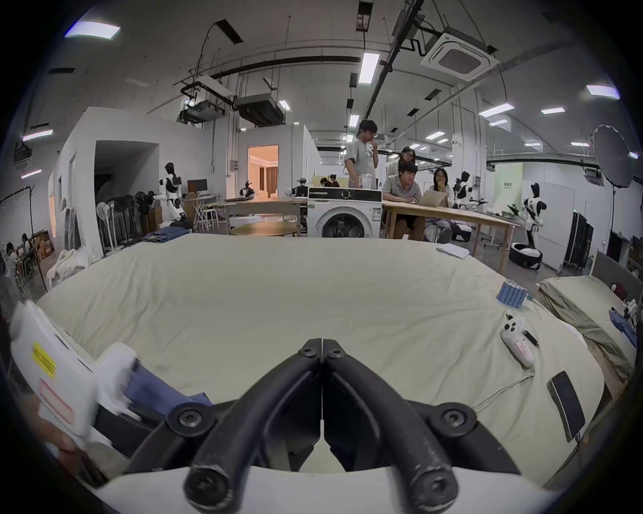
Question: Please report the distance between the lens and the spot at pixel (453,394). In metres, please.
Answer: Depth: 0.19 metres.

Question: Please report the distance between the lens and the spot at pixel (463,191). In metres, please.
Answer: Depth: 3.15 metres.

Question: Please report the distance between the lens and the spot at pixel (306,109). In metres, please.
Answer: Depth: 6.93 metres.

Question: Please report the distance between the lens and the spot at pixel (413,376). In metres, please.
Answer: Depth: 0.23 metres.

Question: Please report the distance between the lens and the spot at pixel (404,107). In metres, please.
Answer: Depth: 6.44 metres.

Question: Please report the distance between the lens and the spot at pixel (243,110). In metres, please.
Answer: Depth: 4.02 metres.

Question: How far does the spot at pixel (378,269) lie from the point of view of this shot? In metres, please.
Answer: That's 0.62 metres.

